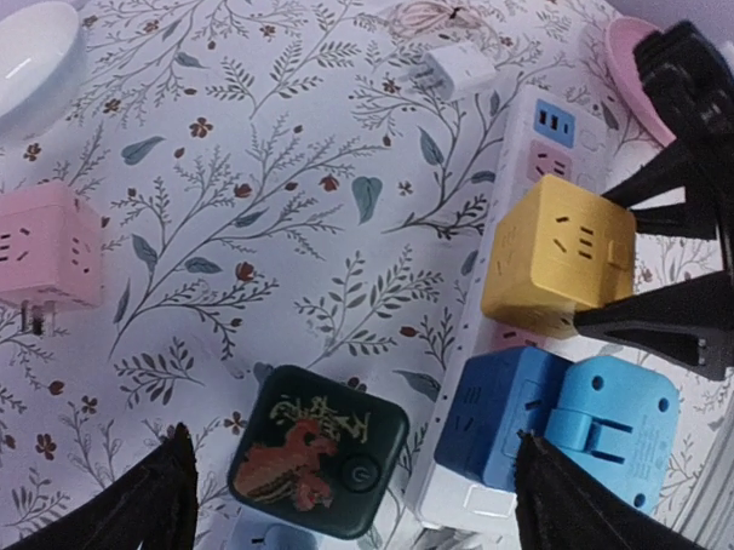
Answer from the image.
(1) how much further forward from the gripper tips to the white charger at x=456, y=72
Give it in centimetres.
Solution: The white charger at x=456, y=72: 24.2 centimetres.
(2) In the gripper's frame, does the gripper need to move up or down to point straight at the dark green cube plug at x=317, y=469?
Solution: You'd move down.
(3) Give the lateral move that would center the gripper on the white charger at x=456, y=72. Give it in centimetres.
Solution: That's 7.2 centimetres to the right.
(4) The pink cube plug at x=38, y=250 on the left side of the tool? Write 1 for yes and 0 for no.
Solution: 1
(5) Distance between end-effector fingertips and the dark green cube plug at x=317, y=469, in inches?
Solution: 1.9 inches.
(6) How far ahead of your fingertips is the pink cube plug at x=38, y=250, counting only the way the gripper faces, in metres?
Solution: It's 0.089 metres.
